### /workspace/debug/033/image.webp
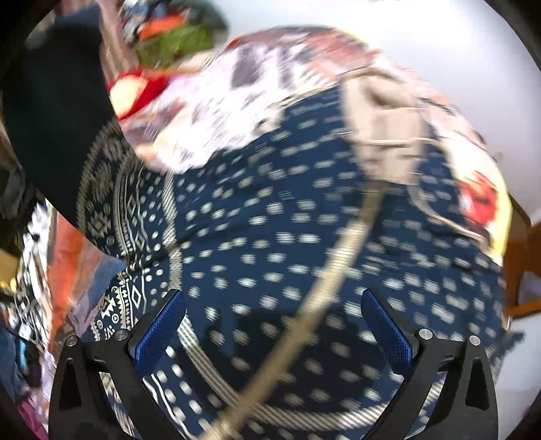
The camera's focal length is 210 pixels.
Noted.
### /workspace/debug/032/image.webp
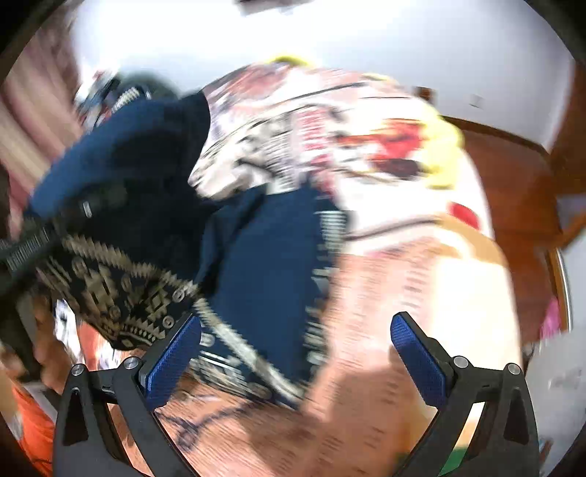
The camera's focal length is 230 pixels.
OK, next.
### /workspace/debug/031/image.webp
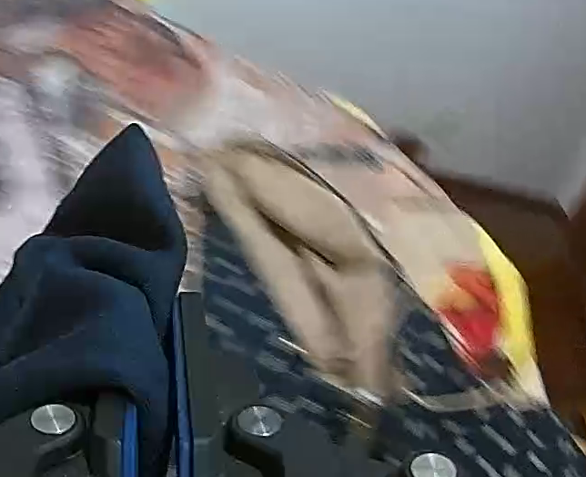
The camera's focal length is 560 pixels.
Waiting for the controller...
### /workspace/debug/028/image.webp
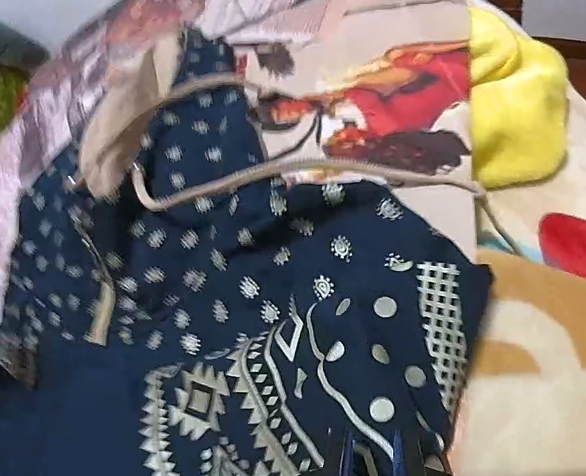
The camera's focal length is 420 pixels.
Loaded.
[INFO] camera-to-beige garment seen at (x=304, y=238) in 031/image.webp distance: 17.8in
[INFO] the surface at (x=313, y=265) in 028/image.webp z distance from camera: 7.7in
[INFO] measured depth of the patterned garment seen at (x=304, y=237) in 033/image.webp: 8.2in
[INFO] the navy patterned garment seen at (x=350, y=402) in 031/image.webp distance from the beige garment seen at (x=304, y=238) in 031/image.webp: 5.5in
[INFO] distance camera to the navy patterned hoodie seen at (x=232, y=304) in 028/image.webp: 8.6in
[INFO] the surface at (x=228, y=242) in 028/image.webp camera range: 8.8in
